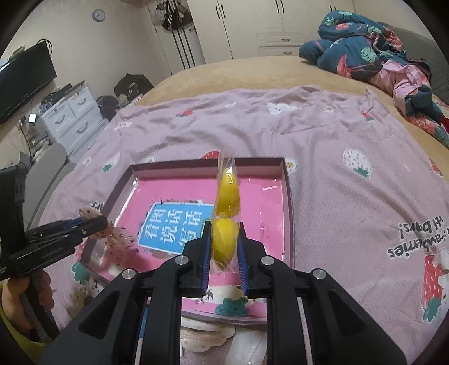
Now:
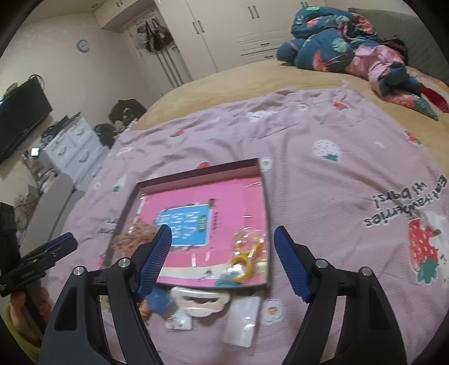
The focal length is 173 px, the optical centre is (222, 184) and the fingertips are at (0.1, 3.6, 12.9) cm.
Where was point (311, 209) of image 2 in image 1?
[339, 230]
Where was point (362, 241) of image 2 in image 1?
[384, 274]
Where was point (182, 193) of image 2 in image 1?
[182, 185]
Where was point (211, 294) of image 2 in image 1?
[211, 326]
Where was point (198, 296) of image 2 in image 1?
[196, 328]
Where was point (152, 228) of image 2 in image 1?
[142, 223]
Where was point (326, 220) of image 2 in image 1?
[354, 247]
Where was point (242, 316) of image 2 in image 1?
[248, 353]
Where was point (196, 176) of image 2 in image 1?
[202, 166]
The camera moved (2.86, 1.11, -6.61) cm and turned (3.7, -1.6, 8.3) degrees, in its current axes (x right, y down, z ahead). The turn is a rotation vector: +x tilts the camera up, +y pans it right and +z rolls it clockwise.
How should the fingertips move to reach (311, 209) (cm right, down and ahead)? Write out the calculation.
In image 1: (339, 230)
Lens distortion: too large to triangulate
Depth by eye ≈ 24.1 cm
Right of the camera ≈ 13.7 cm
Down from the camera ≈ 3.8 cm
Offset = (right, down, depth) - fingertips = (13.7, 3.8, 24.1) - (0.1, 3.6, 12.9) = (13.6, 0.2, 11.2) cm
Would the fingertips close on that exact spot? no
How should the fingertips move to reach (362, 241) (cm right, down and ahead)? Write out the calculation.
In image 1: (384, 274)
Lens distortion: too large to triangulate
Depth by eye ≈ 17.3 cm
Right of the camera ≈ 19.6 cm
Down from the camera ≈ 8.0 cm
Offset = (right, down, depth) - fingertips = (19.6, 8.0, 17.3) - (0.1, 3.6, 12.9) = (19.5, 4.4, 4.4) cm
Would the fingertips close on that exact spot? no
